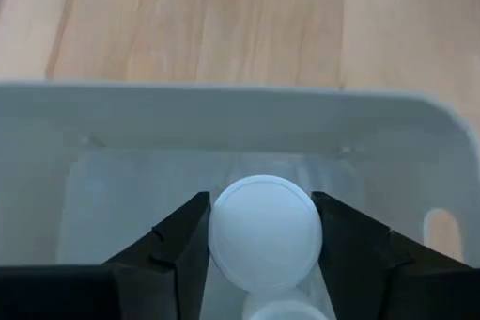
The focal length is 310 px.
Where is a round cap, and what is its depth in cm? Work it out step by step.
Location: (264, 217)
Edges: (265, 175), (265, 293)
Size in pixels = 293 − 175 = 118 px
Actual size ≈ 3.6 cm
Distance = focal length × actual size ÷ size in pixels = 310 × 3.6 ÷ 118 = 9.5 cm
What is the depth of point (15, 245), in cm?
14.6
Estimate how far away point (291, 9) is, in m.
0.210
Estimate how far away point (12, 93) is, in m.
0.117
